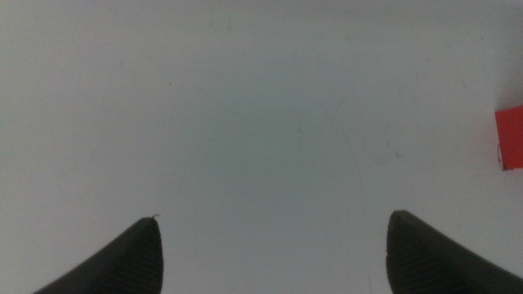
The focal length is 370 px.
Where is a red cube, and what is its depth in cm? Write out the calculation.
Location: (509, 117)
Edges: (509, 109), (509, 169)
Size in pixels = 169 - 109 = 60 px
True size ~ 5.3 cm
Distance from the camera = focal length * true size / size in pixels = 370 * 5.3 / 60 = 32.7 cm
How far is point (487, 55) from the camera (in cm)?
34.1
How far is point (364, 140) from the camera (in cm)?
31.4
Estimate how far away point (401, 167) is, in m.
0.317
